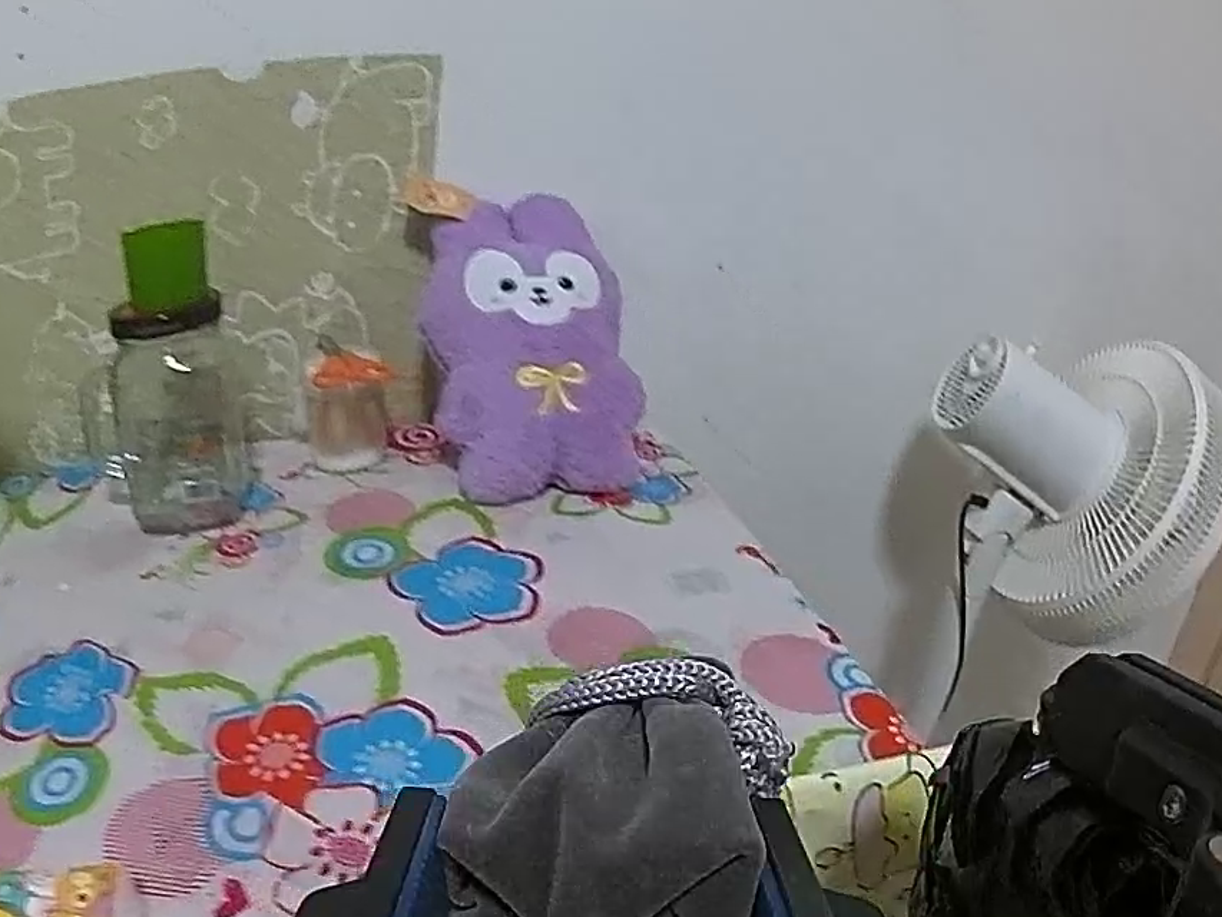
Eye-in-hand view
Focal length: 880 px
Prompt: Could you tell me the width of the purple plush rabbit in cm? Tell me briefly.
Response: 11.8 centimetres wide.

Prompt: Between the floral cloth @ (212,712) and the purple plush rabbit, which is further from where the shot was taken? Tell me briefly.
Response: That's the purple plush rabbit.

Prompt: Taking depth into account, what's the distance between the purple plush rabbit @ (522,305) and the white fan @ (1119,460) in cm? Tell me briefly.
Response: It's about 49.4 centimetres.

